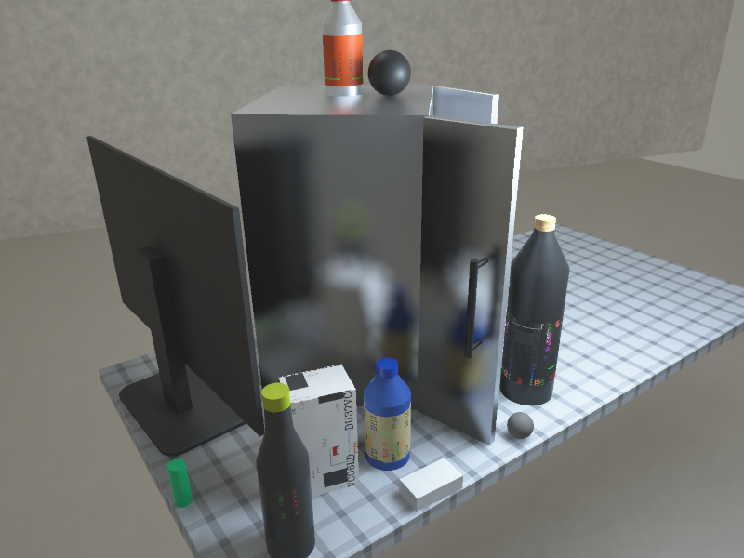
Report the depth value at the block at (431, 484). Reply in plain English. The block at (431, 484) appears at a camera distance of 2.7 ft.
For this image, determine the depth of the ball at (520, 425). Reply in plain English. The distance between the lens and the ball at (520, 425) is 3.0 ft.
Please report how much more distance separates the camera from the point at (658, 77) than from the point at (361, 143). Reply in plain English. Measured from the camera, the point at (658, 77) sits behind the point at (361, 143) by 13.8 ft.
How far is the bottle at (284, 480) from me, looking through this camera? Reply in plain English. From where the picture was taken, the bottle at (284, 480) is about 2.2 ft away.
